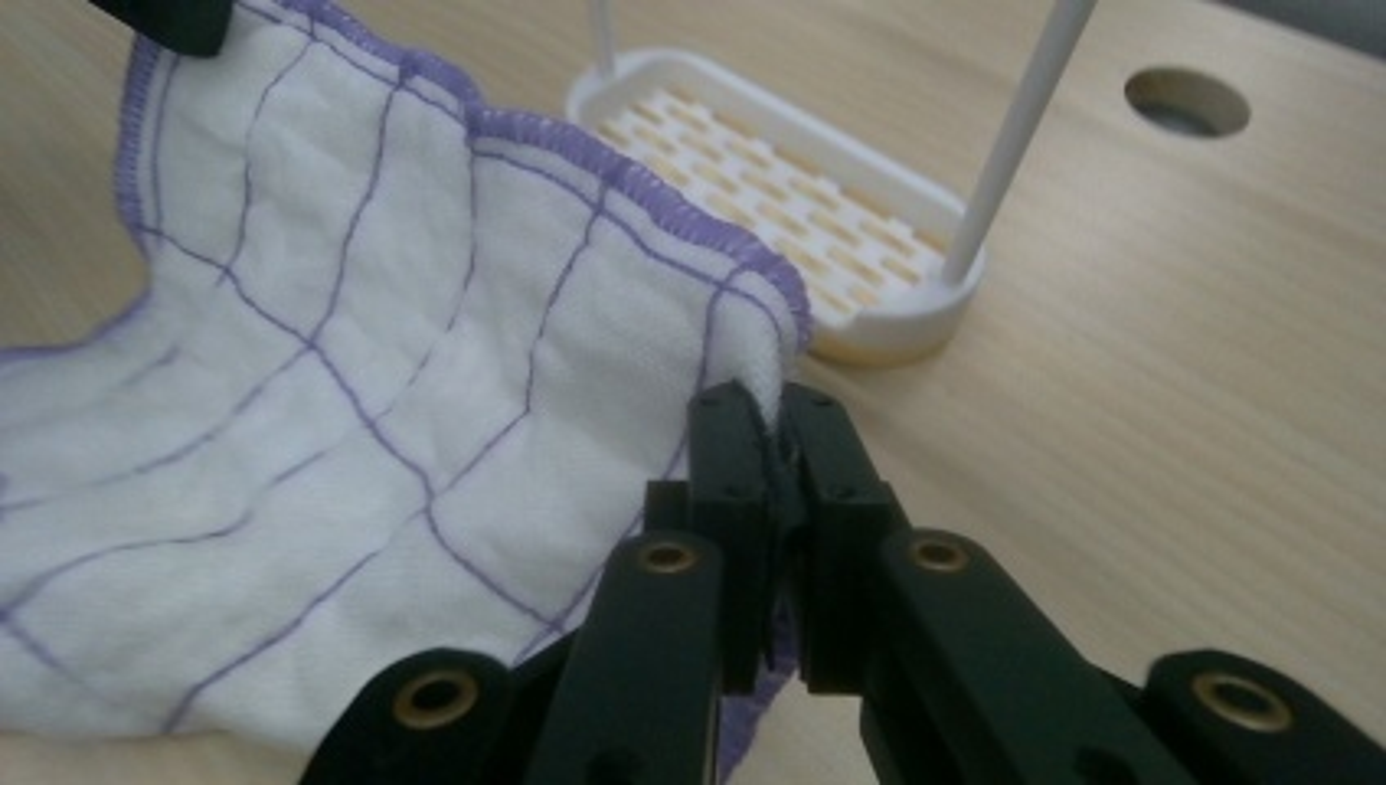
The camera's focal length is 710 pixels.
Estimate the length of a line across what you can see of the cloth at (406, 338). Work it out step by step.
True size ≈ 15.9 cm
Opposite edges: (236, 730), (505, 112)
Size in the image = √((505 - 236)² + (730 - 112)²) = 674 px
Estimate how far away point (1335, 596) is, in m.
0.19
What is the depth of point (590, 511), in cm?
16.7
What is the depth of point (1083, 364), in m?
0.23
